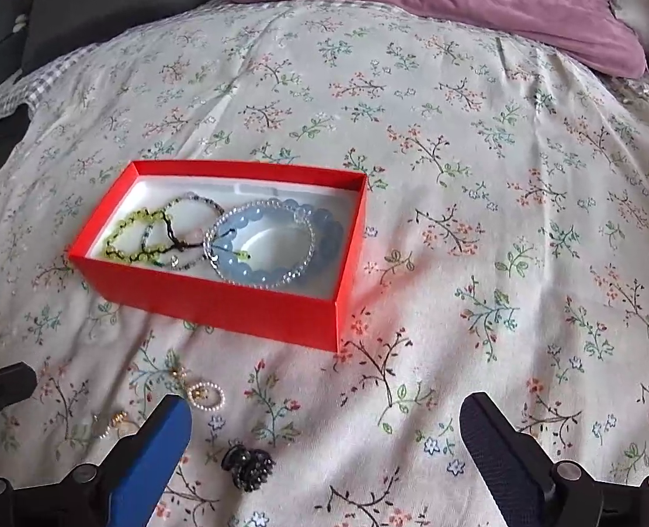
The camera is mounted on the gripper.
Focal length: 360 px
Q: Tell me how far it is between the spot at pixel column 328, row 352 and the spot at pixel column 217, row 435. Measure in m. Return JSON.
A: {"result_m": 0.082}
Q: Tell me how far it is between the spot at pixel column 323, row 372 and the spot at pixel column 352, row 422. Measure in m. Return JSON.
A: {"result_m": 0.034}
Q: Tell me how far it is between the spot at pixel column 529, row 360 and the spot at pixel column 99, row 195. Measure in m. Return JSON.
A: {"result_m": 0.382}
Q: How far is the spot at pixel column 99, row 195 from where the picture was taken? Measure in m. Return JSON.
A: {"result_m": 0.296}
